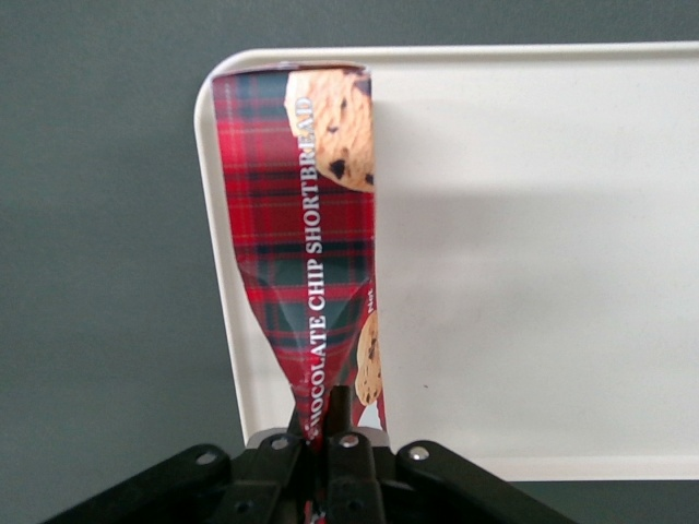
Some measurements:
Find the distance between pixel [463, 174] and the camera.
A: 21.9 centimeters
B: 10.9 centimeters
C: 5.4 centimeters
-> A
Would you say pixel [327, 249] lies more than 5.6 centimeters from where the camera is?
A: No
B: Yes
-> B
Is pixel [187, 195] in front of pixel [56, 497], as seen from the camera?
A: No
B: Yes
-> B
